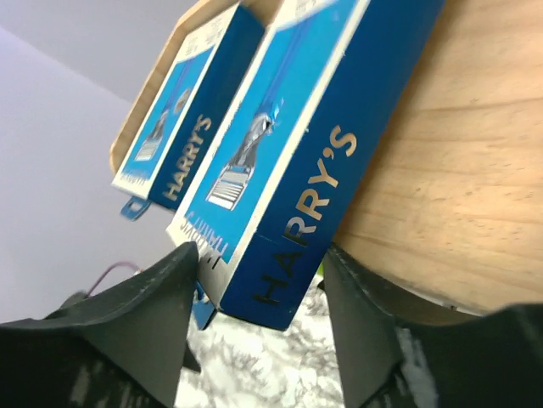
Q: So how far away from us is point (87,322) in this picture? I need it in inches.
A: 2.5 inches
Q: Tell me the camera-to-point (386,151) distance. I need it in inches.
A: 6.1 inches
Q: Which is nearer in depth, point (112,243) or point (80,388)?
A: Point (80,388)
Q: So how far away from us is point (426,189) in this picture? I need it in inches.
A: 5.2 inches
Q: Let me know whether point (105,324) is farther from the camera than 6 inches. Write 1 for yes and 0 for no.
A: 0
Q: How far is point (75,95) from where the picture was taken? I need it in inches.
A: 33.4 inches
